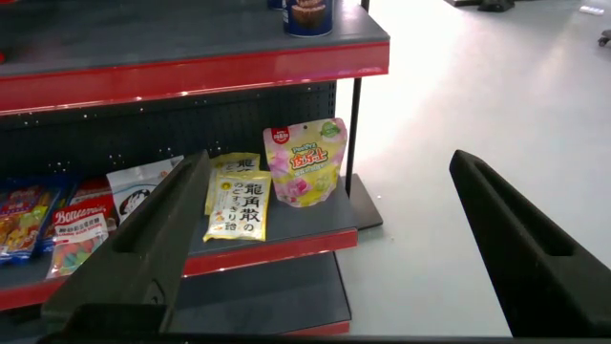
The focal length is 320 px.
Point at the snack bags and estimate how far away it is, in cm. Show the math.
Pixel: (305, 163)
Edges: (270, 170), (343, 158)
Size in the image = √((343 − 270)² + (170 − 158)²) = 74 px
True size ≈ 16.2 cm
Depth = focal length × true size ÷ size in the image = 320 × 16.2 ÷ 74 = 70.1 cm
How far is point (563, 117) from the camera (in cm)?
199.4
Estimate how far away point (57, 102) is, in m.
0.353
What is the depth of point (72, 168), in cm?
79.6
